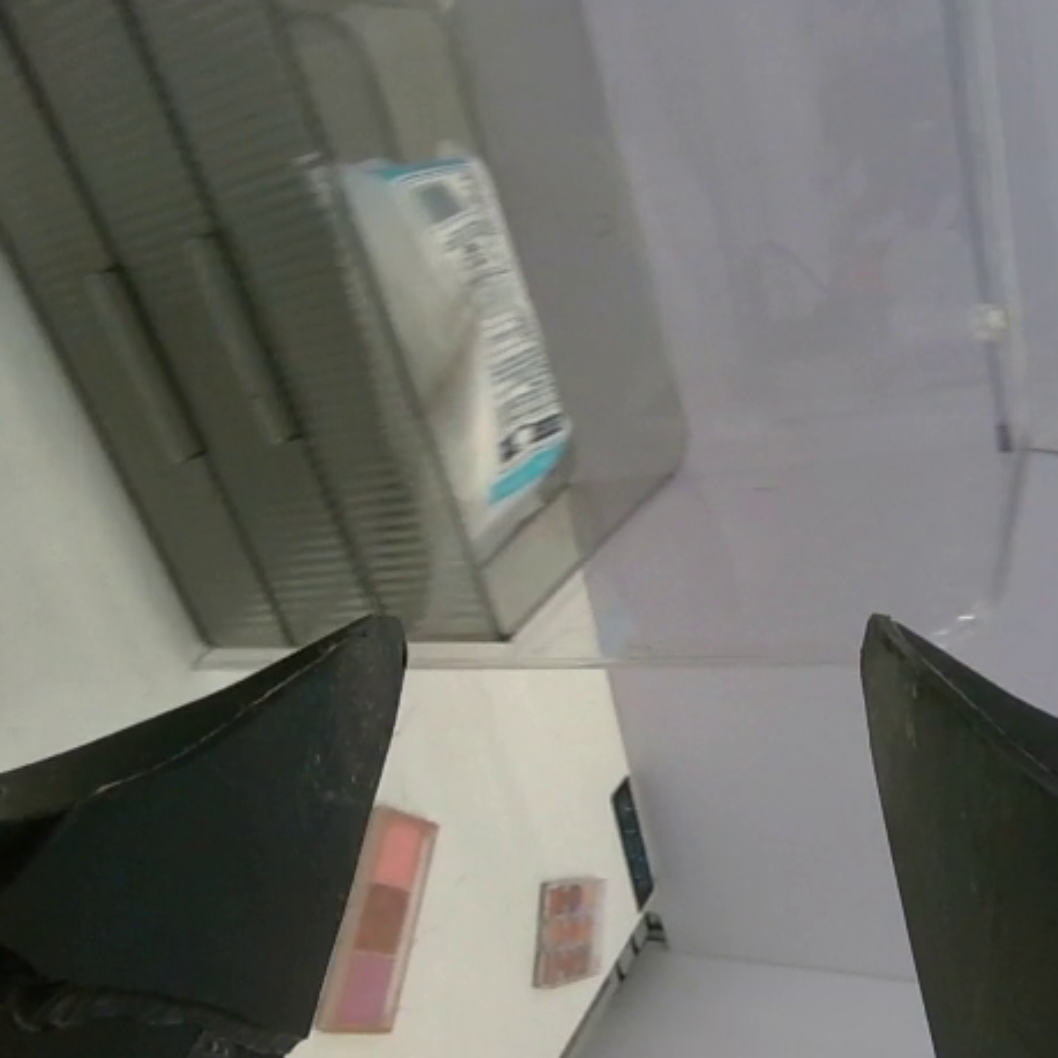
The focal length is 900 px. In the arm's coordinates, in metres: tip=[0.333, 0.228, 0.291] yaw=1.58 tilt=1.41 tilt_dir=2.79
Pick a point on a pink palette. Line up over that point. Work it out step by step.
Pink palette: pixel (373, 951)
Going straight down, the gripper lands: left of the image
Gap right in the image ≈ 0.252 m
Gap up in the image ≈ -0.098 m
Image right, in the arm's axes = (cos(yaw), sin(yaw)) = (cos(1.58), sin(1.58)) = (-0.009, 1.000)
Image up, in the arm's axes = (-sin(yaw), cos(yaw)) = (-1.000, -0.009)
Move = gap right * image right + gap up * image up = 0.252 * (-0.009, 1.000) + (-0.098) * (-1.000, -0.009) = (0.096, 0.253) m
Target = tip + move = (0.333, 0.228) + (0.096, 0.253) = (0.429, 0.481) m
Length of the move = sqrt(0.096^2 + 0.253^2) = 0.271 m
Already lined up (within 0.02 m)? 0.271 >= 0.02, so no
